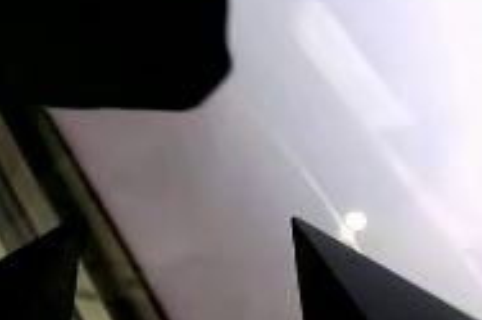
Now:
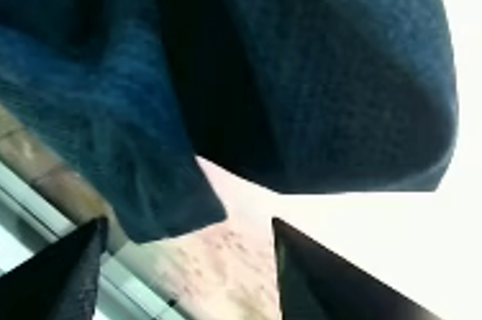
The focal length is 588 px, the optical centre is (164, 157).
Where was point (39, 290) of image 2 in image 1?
on the gripper
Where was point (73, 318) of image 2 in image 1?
on the gripper
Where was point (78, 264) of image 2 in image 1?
on the gripper
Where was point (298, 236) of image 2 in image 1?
on the gripper
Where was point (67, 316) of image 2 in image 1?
on the gripper
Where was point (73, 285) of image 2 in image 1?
on the gripper
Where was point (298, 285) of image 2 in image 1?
on the gripper
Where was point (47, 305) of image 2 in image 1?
on the gripper
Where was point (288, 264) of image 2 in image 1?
on the gripper
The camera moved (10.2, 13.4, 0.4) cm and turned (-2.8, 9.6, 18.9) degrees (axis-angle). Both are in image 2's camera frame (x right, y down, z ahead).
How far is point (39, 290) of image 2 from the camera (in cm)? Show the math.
In image 1: it moves with the camera, so can't triangulate
Estimated depth ≈ 11.8 cm
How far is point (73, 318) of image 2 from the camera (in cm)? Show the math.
In image 1: it moves with the camera, so can't triangulate
Estimated depth ≈ 13.5 cm
